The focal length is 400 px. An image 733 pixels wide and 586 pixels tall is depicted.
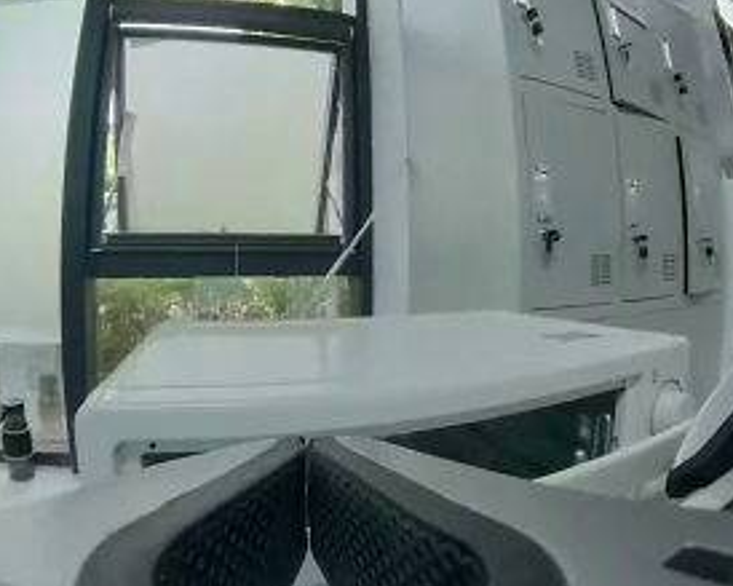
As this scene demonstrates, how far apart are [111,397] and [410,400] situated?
143 millimetres

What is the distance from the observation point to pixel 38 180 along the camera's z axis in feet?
3.13

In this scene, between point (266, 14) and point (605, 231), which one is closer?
point (605, 231)

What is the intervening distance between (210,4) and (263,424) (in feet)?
4.72

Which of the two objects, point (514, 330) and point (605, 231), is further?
point (605, 231)

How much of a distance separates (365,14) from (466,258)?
1.02m

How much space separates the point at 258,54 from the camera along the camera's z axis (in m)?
1.23

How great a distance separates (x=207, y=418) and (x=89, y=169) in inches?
45.65

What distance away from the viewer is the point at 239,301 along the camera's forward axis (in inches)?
50.28

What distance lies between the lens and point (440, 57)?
0.90 m

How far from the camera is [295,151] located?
4.368ft

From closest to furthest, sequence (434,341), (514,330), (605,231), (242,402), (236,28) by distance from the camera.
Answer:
(242,402) → (434,341) → (514,330) → (605,231) → (236,28)

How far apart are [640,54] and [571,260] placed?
24.35 inches

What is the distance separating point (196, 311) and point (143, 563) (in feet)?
4.23

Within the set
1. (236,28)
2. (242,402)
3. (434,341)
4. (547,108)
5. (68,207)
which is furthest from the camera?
(236,28)

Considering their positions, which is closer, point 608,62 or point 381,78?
point 608,62

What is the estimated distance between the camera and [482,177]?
803 mm

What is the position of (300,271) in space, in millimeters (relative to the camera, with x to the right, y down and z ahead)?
(-206, -67, 1274)

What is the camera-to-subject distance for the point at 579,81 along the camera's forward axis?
30.24 inches

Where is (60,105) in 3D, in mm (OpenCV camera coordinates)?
(-942, -572, 951)

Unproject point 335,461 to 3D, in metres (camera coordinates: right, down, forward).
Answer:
(-0.007, 0.042, 0.098)

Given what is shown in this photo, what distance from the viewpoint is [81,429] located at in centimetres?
14.8

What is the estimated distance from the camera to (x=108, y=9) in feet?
3.04
